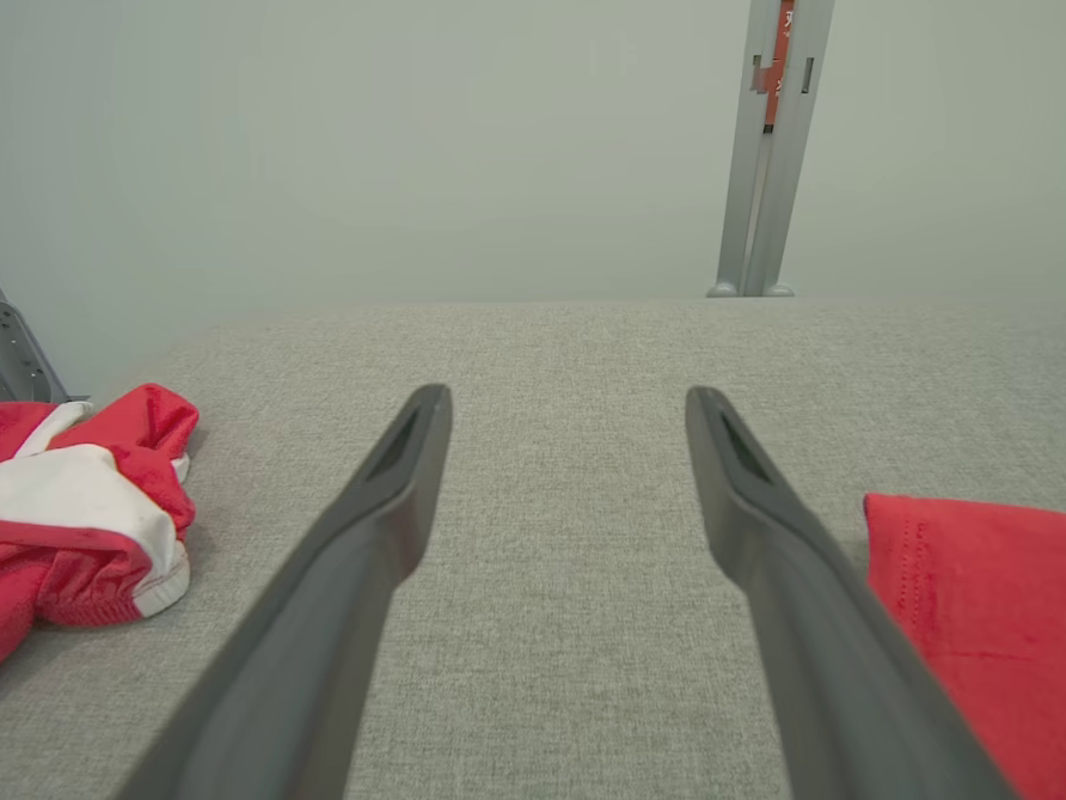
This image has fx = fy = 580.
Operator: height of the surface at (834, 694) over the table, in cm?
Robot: 13.9cm
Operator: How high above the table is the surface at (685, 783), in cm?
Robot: 0.0cm
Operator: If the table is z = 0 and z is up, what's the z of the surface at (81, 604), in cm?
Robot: 1.9cm
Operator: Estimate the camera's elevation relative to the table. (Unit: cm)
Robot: 20.0cm
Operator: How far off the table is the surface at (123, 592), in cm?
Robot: 1.9cm
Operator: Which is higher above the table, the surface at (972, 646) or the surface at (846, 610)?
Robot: the surface at (846, 610)
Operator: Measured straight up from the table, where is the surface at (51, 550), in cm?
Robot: 3.7cm
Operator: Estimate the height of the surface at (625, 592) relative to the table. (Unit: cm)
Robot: 0.0cm
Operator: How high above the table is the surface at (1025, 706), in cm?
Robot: 1.9cm
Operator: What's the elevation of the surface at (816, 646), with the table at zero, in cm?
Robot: 13.8cm
